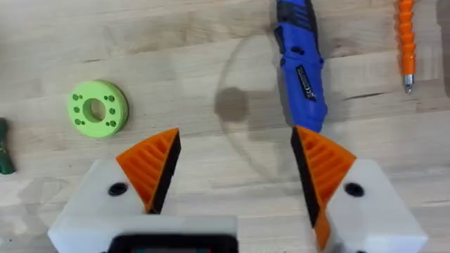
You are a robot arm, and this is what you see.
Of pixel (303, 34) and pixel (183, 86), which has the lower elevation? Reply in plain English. Pixel (183, 86) is lower.
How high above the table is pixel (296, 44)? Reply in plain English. It's 3.8 cm up.
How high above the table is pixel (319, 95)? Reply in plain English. It's 4.0 cm up.
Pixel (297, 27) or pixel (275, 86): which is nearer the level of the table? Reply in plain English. It's pixel (275, 86).
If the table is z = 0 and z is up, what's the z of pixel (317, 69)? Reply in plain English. Its height is 3.5 cm.
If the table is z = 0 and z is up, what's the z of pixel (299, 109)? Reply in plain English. It's 4.2 cm up.
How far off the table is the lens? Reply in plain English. The camera is at 38.6 cm.
